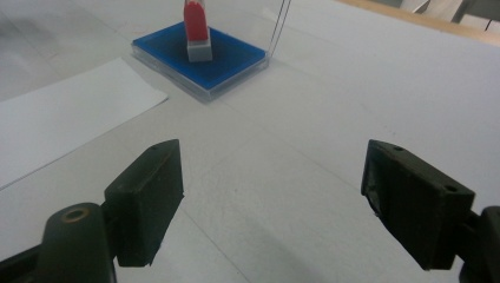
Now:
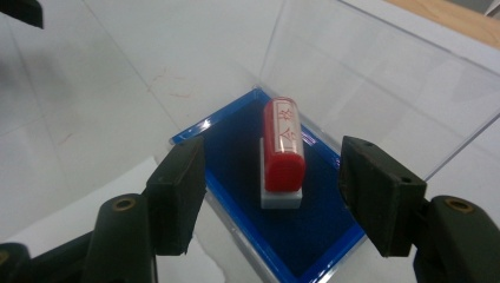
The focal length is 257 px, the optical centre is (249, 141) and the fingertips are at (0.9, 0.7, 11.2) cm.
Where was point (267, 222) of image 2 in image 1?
[193, 67]
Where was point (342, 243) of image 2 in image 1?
[236, 69]
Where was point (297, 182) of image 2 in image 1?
[204, 28]
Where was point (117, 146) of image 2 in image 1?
[93, 56]
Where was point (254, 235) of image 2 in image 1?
[185, 71]
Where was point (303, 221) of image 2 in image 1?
[214, 64]
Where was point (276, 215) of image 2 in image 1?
[198, 64]
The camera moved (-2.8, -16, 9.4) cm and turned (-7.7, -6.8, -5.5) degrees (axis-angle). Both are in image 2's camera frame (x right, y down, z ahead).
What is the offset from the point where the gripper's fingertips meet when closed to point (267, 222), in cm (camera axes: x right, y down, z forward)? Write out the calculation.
Match in image 1: (193, 67)
Lens distortion: small
Corrected for the turn = (193, 67) rotated by (7.7, 6.8, 5.5) degrees = (232, 26)
Disparity in y = 26 − 222 = -196 px
Pixels from centre = 26 − 141 = -115 px
Depth = (focal length × move down − pixels from centre × move ahead) ÷ disparity = (257 × (-16) − (-115) × 9.4) ÷ (-196) = (-4112 − (-1081)) ÷ (-196) = -3031 ÷ (-196) = 15.5 cm
Right of the camera = (x − centre x) × depth ÷ focal length = (267 − 249) × 15.5 ÷ 257 = 1.1 cm
Down from the camera = (y − centre y) × depth ÷ focal length = (222 − 141) × 15.5 ÷ 257 = 4.9 cm
From the fingertips = (right, down, depth) − fingertips = (1.1, 4.9, 15.5) − (0.9, 0.7, 11.2) = (0.2, 4.2, 4.3) cm
Between the fingers? no
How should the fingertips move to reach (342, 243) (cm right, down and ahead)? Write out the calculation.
Match in image 1: (236, 69)
Lens distortion: small
Corrected for the turn = (236, 69) rotated by (7.7, 6.8, 5.5) degrees = (276, 30)
Disparity in y = 30 − 243 = -213 px
Pixels from centre = 30 − 141 = -111 px
Depth = (focal length × move down − pixels from centre × move ahead) ÷ disparity = (257 × (-16) − (-111) × 9.4) ÷ (-213) = (-4112 − (-1043.4)) ÷ (-213) = -3068.6 ÷ (-213) = 14.4 cm
Right of the camera = (x − centre x) × depth ÷ focal length = (342 − 249) × 14.4 ÷ 257 = 5.2 cm
Down from the camera = (y − centre y) × depth ÷ focal length = (243 − 141) × 14.4 ÷ 257 = 5.7 cm
From the fingertips = (right, down, depth) − fingertips = (5.2, 5.7, 14.4) − (0.9, 0.7, 11.2) = (4.3, 5.0, 3.2) cm
Between the fingers? no
